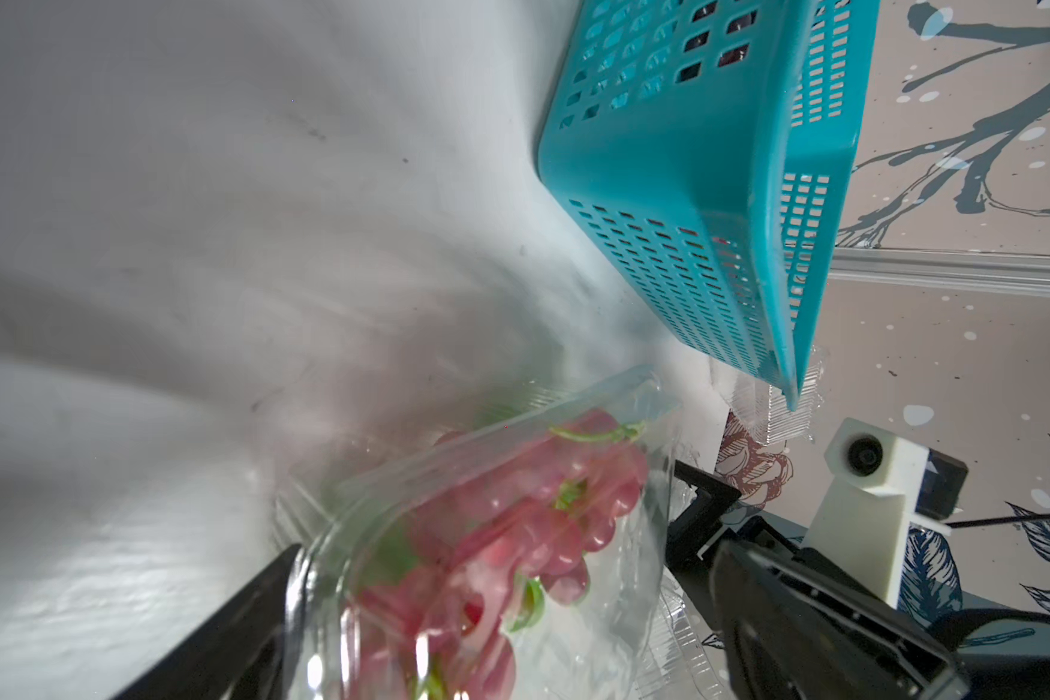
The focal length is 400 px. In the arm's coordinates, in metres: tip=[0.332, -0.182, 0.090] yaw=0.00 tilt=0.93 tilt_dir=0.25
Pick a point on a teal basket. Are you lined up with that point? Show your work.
Teal basket: at (702, 126)
Where the gripper would land if lowered straight down: (342, 452)
Offset right in the image: about 0.074 m
Offset up in the image: about 0.097 m
Image right, in the arm's axes = (cos(yaw), sin(yaw)) = (cos(0.00), sin(0.00)) = (1.000, 0.000)
Image up, in the arm's axes = (-sin(yaw), cos(yaw)) = (0.000, 1.000)
Move = offset right * image right + offset up * image up = 0.074 * (1.000, 0.000) + 0.097 * (0.000, 1.000) = (0.074, 0.097) m
Target = tip + move = (0.332, -0.182) + (0.074, 0.097) = (0.406, -0.085) m
Length of the move = sqrt(0.074^2 + 0.097^2) = 0.122 m
Lined up (within 0.02 m)? 0.122 >= 0.02, so no
